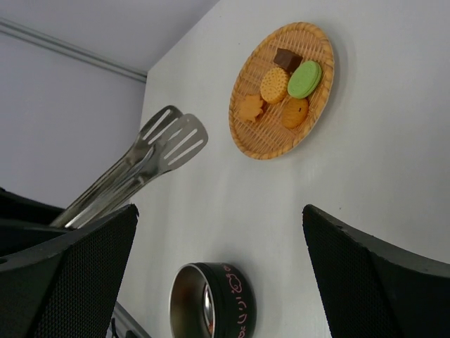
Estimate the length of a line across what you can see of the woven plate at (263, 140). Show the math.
Real span ≈ 17.5 cm
Edges: (247, 155), (316, 26)
Apparent span = √((316 − 247)² + (155 − 26)²) = 146 px
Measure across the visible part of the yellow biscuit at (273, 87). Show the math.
Real span ≈ 4.8 cm
Edges: (271, 103), (277, 67)
Apparent span = √((277 − 271)² + (103 − 67)²) = 36 px
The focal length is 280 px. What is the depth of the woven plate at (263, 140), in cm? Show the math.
Distance = focal length × real span / apparent span = 280 × 17.5 / 146 = 33.6 cm
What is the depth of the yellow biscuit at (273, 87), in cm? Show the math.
Distance = focal length × real span / apparent span = 280 × 4.8 / 36 = 37.3 cm
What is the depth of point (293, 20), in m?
0.380
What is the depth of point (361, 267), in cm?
8.7
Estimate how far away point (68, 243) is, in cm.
9.0
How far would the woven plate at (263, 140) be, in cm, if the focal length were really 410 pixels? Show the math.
Distance = focal length × real span / apparent span = 410 × 17.5 / 146 = 49.1 cm
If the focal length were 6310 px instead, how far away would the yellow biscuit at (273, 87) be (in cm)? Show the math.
Distance = focal length × real span / apparent span = 6310 × 4.8 / 36 = 841.3 cm
